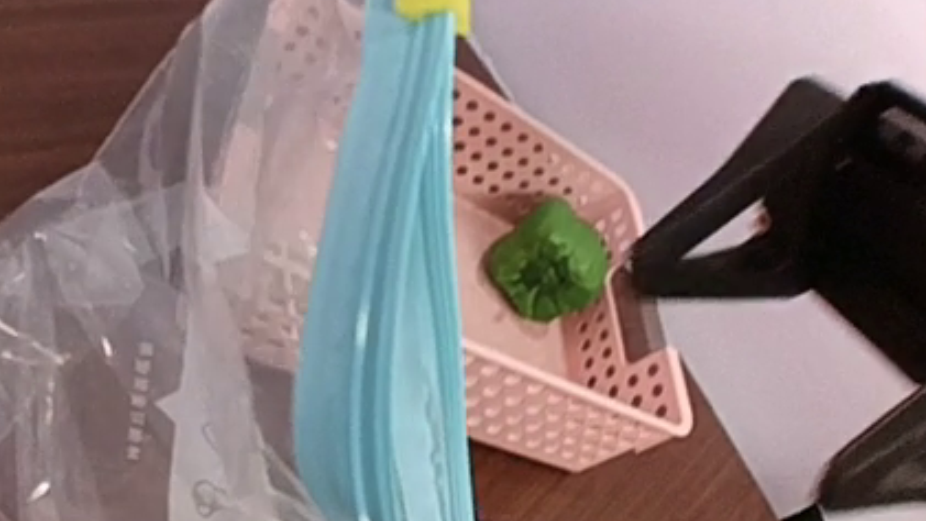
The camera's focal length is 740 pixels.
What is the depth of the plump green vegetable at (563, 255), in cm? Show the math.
Physical size: about 7.7 cm
Endpoints: (508, 302), (595, 229)
Apparent size = sqrt((595 - 508)^2 + (302 - 229)^2) = 114 px
Distance from the camera = focal length * physical size / apparent size = 740 * 7.7 / 114 = 50.0 cm
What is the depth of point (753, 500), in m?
0.580
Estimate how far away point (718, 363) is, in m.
0.661
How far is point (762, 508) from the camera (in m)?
0.582
